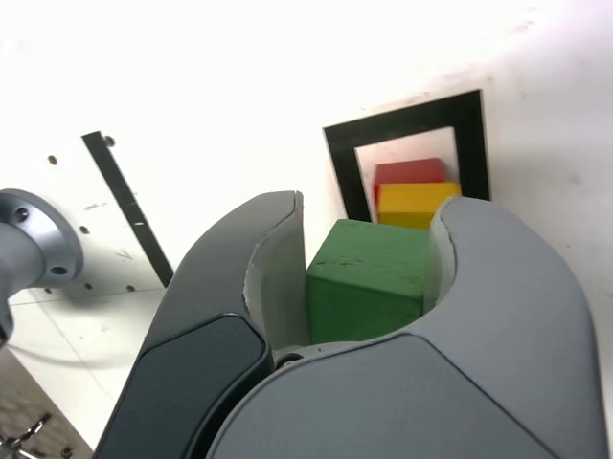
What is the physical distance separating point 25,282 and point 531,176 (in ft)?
1.35

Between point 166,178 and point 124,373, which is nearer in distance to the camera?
point 166,178

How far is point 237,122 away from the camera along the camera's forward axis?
0.26 m

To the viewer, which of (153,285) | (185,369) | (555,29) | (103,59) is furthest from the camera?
(153,285)

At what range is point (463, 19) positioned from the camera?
0.20 metres

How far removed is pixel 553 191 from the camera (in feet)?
0.77

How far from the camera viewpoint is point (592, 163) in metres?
0.22

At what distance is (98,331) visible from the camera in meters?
0.41

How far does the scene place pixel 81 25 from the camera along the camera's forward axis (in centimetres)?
25.2

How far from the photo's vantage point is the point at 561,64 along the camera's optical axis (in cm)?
20.1

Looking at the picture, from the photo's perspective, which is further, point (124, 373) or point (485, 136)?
point (124, 373)

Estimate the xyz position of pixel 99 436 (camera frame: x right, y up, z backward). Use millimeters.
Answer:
(-294, -297, -532)

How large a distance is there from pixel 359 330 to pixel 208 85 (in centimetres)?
20.1

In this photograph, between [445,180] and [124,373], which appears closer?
[445,180]

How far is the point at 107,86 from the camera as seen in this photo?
10.58 inches

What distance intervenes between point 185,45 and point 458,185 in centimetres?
20.1

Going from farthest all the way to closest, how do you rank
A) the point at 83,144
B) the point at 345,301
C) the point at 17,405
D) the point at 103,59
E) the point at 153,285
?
the point at 17,405, the point at 153,285, the point at 83,144, the point at 103,59, the point at 345,301

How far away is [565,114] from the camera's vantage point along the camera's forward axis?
0.21 meters

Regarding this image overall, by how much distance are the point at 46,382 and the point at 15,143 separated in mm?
344

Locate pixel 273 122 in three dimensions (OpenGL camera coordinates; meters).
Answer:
(-0.020, 0.073, -0.254)

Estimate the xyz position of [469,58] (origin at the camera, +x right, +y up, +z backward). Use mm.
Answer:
(94, 97, -210)

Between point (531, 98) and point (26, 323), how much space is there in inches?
21.39

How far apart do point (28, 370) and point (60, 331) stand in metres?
0.12
